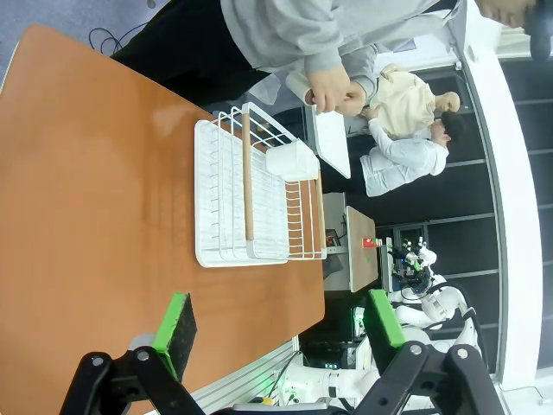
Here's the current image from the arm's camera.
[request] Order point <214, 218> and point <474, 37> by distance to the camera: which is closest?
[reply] point <214, 218>
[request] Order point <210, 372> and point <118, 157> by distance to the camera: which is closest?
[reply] point <118, 157>
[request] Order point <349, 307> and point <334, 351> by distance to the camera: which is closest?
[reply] point <349, 307>
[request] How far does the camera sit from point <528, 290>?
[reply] about 10.5ft
